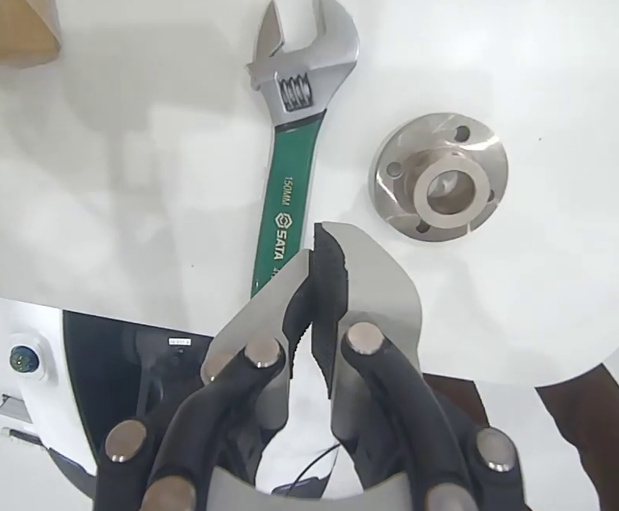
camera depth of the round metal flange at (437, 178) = 14.7 cm.
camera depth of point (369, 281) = 10.1 cm.
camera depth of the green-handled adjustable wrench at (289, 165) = 16.4 cm.
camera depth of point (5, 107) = 17.0 cm.
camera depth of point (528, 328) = 19.4 cm.
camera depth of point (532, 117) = 14.9 cm.
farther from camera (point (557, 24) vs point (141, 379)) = Point (141, 379).
